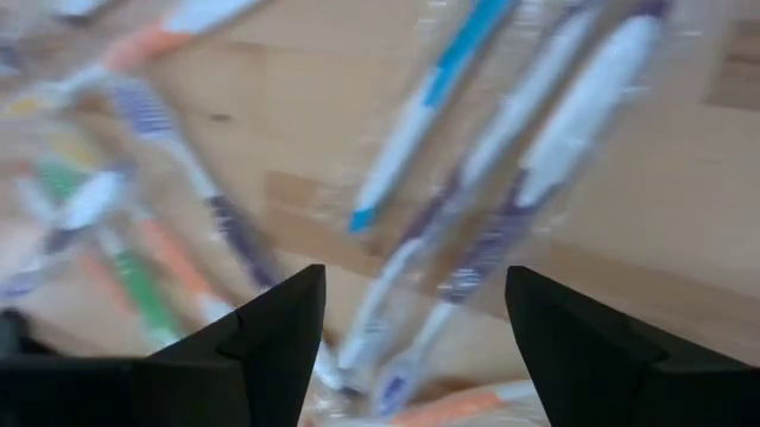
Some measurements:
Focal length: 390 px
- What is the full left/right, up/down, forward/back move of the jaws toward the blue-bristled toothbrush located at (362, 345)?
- 1.9 cm left; 6.0 cm down; 4.6 cm forward.
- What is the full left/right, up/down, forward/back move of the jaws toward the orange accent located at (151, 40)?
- 11.3 cm left; 6.8 cm up; 9.1 cm forward.
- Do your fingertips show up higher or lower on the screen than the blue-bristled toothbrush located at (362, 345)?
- Higher.
